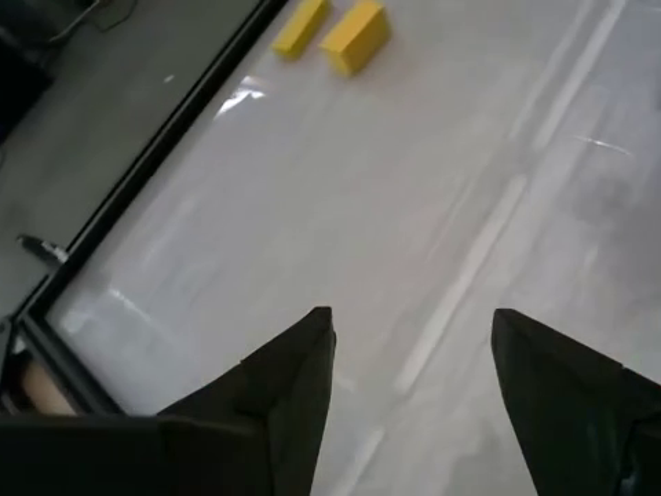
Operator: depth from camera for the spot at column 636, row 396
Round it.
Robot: Estimated at 6 cm.
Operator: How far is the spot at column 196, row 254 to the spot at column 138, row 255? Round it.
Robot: Approximately 7 cm.
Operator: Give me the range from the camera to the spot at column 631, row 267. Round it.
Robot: 26 cm from the camera.
